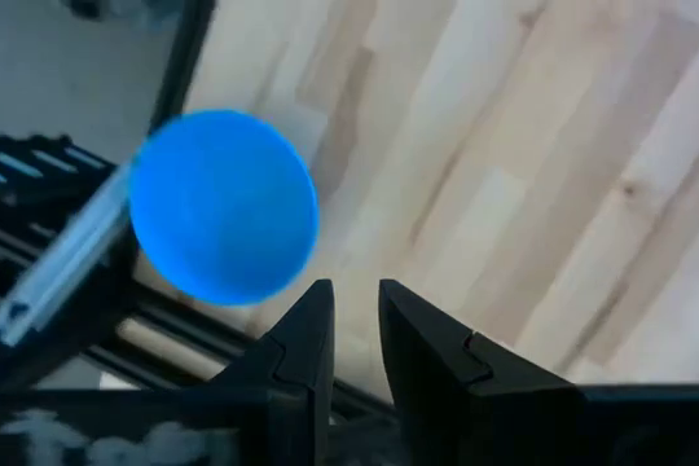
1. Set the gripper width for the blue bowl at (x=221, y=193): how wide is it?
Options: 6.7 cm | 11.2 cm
11.2 cm
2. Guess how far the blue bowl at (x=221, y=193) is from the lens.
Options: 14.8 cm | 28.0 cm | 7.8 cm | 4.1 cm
28.0 cm
